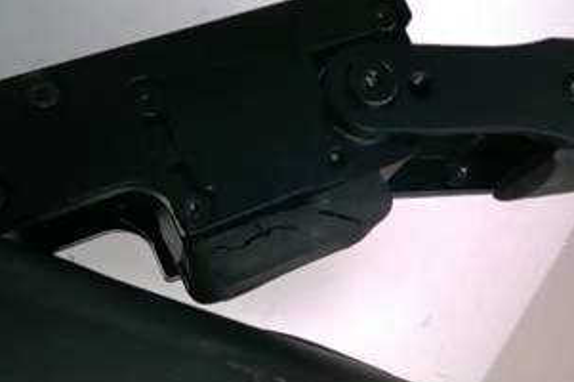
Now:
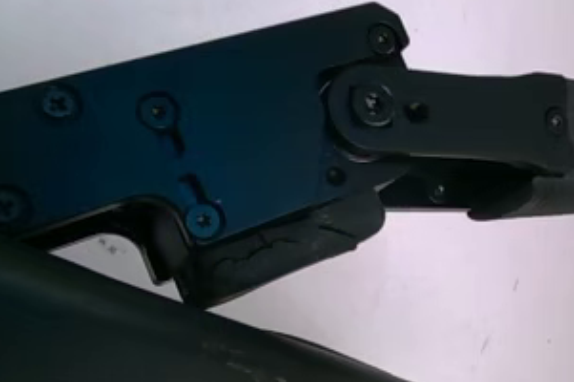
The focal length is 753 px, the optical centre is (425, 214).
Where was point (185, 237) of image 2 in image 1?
on the gripper
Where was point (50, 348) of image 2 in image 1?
on the gripper
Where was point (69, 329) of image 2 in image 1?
on the gripper
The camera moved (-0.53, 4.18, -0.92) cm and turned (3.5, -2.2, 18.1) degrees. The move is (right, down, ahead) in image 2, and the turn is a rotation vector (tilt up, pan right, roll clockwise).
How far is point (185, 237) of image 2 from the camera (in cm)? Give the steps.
Same point in image 1: it moves with the camera, so can't triangulate
Estimated depth ≈ 7.6 cm
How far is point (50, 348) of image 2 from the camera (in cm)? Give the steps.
Same point in image 1: it moves with the camera, so can't triangulate
Estimated depth ≈ 5.5 cm
